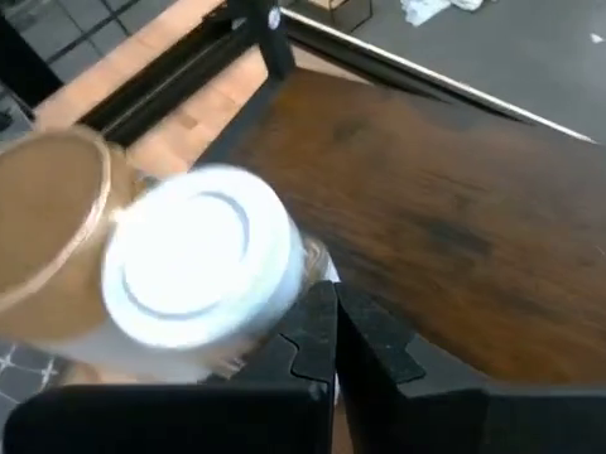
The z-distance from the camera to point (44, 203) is 110 millimeters.
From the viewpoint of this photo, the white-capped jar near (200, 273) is 90 millimeters away.
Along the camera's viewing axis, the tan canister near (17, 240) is 107 millimeters out.
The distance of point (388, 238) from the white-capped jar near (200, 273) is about 126 millimeters.
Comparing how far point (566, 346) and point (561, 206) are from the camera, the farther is point (561, 206).
